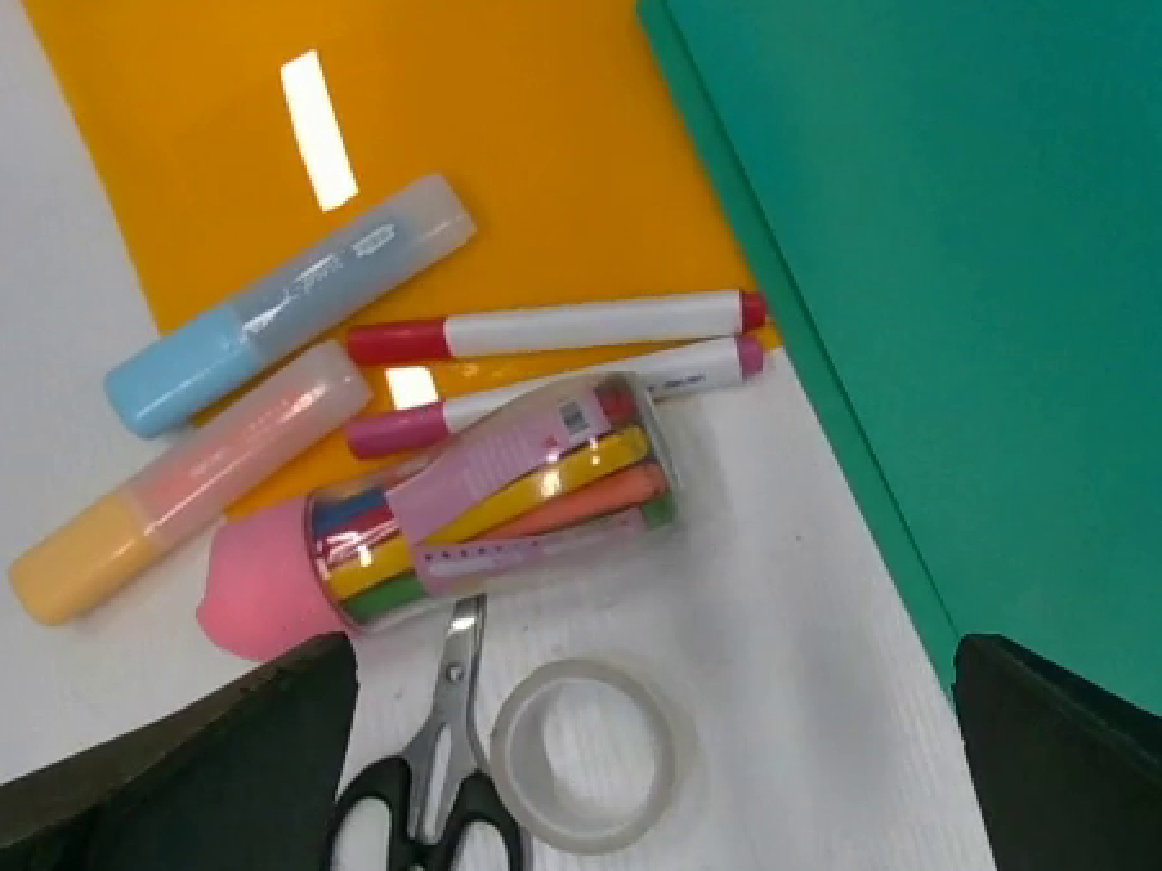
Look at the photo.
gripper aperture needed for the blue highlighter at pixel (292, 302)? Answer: roughly 2.3 centimeters
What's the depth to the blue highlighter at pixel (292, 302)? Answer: Depth: 29.0 centimeters.
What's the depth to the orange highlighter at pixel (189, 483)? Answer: 28.9 centimeters from the camera.
